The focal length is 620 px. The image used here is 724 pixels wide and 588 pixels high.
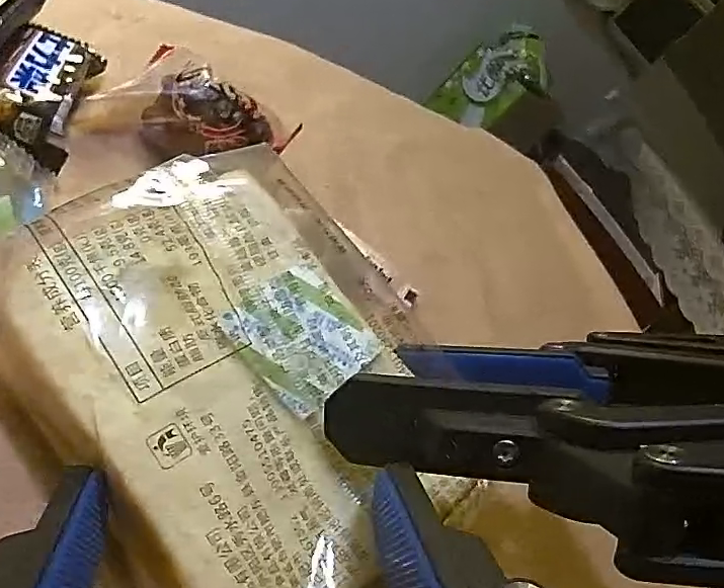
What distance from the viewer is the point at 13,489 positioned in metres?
0.117

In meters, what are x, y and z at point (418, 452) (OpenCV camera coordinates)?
(0.012, 0.032, 0.122)

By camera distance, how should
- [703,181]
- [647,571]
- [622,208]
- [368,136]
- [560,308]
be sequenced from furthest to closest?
[703,181] → [622,208] → [560,308] → [368,136] → [647,571]

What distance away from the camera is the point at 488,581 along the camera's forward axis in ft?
0.274

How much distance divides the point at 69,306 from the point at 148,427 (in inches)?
1.16

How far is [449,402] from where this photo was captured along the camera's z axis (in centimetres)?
12.2

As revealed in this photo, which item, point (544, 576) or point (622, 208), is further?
point (622, 208)

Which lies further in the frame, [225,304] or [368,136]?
[368,136]

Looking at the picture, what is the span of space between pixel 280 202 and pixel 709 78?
1.338m

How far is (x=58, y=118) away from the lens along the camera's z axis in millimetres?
168

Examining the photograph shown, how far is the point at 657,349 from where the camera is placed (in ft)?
0.525

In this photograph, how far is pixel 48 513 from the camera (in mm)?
88

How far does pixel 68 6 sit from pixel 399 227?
0.637ft

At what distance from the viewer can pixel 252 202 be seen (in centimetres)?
15.4

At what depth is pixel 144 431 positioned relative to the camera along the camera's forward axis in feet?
0.353

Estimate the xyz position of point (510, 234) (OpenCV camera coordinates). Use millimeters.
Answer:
(102, -40, 415)

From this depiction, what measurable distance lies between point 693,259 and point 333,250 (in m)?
1.226

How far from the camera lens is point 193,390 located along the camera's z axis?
117 millimetres

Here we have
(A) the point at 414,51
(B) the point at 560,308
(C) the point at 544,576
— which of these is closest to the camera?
(C) the point at 544,576

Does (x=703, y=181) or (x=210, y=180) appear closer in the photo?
(x=210, y=180)

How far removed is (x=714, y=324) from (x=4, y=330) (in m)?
1.280

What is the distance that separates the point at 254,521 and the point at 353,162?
238 mm

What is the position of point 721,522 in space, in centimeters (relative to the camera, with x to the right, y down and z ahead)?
(5.2, 3.1, 7.3)
